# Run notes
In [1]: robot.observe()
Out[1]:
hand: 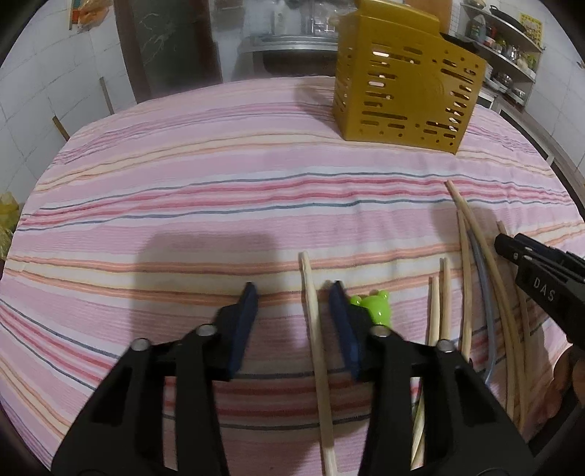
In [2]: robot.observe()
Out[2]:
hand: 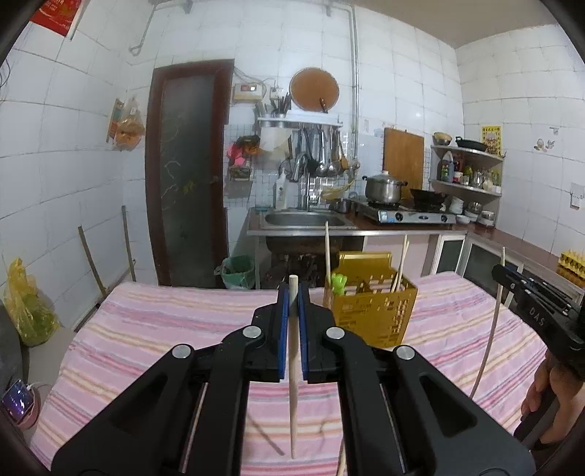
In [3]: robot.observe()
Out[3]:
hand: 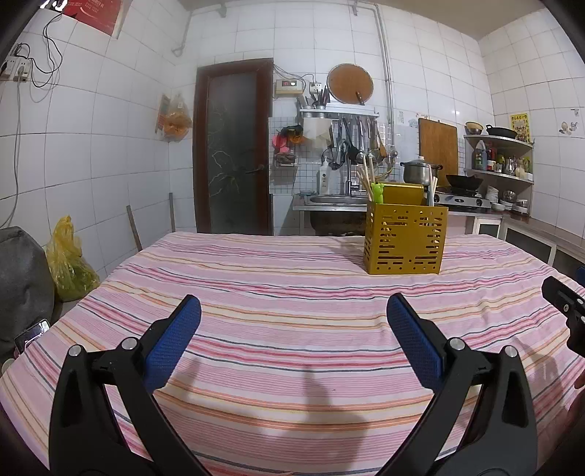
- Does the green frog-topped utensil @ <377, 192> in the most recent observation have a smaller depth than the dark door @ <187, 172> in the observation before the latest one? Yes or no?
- Yes.
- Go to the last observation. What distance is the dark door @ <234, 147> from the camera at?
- 1.645 meters.
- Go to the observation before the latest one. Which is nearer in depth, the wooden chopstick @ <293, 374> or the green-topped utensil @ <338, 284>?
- The wooden chopstick.
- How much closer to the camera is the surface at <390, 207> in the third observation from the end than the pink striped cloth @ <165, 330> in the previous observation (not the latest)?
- 0.210 meters.
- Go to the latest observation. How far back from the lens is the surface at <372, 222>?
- 0.382 meters.
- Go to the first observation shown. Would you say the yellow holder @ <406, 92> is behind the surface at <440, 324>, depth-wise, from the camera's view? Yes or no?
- Yes.
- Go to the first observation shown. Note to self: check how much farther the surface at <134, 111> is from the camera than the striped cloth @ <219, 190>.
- 0.116 meters.
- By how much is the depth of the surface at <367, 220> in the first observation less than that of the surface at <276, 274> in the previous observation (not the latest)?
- 1.362 meters.
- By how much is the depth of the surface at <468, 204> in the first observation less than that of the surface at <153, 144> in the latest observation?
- 1.232 meters.
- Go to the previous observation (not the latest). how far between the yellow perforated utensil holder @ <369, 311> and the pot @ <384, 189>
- 1.137 meters.
